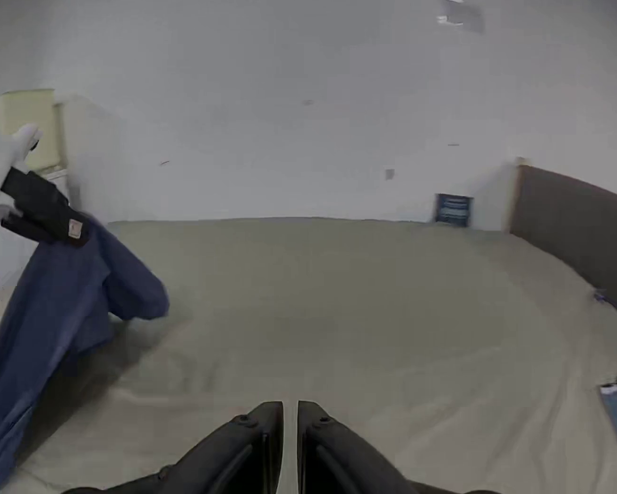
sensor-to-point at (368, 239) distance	81.5 centimetres
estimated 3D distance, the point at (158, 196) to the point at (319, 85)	85.9 centimetres
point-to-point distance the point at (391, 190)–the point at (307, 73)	57.9 centimetres
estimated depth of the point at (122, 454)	18.0 centimetres
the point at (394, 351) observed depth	35.8 centimetres
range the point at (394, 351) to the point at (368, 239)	49.2 centimetres
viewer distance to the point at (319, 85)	94.9 centimetres
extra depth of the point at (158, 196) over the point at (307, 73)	20.4 centimetres
